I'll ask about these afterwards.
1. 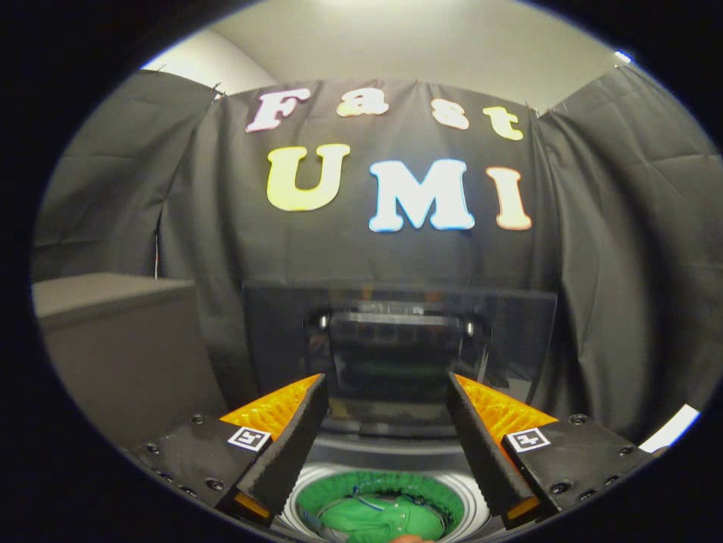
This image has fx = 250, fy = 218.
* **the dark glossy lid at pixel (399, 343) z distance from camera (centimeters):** 23
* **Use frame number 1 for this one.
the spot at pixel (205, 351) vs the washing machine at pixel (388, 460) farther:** spot at pixel (205, 351)
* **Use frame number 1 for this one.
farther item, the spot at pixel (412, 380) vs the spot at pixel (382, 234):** spot at pixel (382, 234)
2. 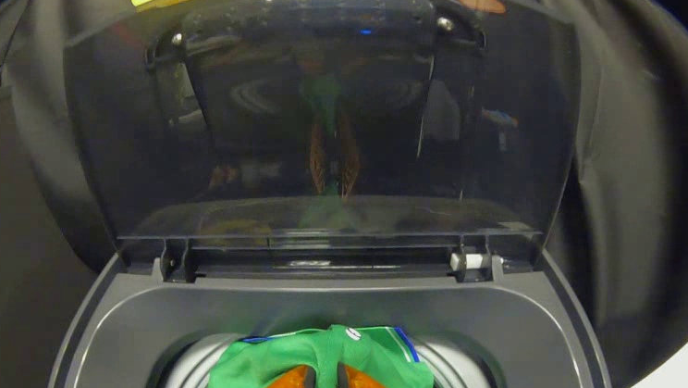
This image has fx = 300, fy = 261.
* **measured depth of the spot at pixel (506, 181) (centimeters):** 19
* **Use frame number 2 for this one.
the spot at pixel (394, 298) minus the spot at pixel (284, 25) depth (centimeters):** 6
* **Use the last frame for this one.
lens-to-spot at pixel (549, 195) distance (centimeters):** 19
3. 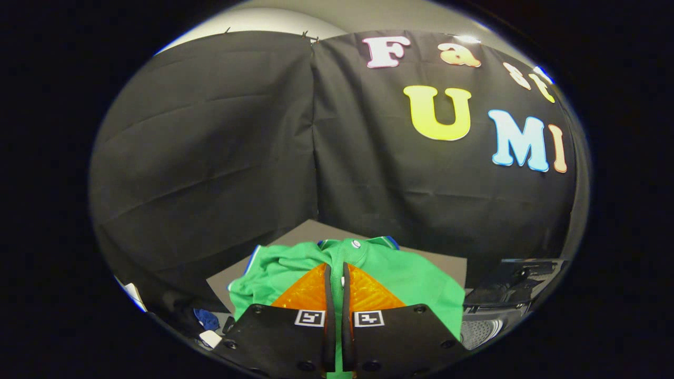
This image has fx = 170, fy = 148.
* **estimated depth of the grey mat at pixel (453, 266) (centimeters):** 24
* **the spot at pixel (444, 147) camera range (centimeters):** 65
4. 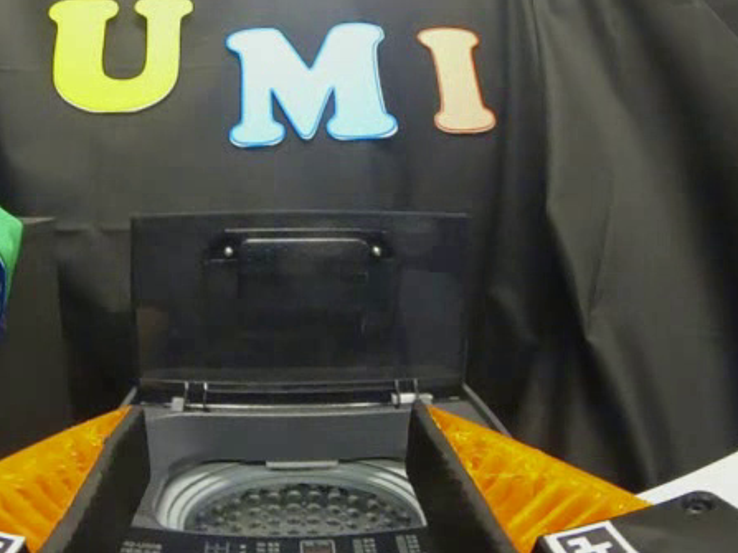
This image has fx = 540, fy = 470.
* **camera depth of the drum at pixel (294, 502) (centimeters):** 55
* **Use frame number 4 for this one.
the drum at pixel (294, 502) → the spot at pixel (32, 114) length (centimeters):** 98
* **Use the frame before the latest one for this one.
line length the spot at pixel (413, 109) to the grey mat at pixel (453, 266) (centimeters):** 75
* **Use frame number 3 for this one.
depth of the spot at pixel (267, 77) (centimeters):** 56
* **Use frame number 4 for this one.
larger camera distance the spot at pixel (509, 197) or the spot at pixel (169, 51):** spot at pixel (509, 197)
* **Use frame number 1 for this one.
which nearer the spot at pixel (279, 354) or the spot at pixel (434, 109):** spot at pixel (279, 354)
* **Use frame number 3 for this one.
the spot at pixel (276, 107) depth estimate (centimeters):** 65
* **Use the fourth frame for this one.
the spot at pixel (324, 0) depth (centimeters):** 108
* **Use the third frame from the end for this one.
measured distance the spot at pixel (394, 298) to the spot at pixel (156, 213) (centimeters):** 19
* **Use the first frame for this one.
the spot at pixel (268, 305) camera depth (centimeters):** 26
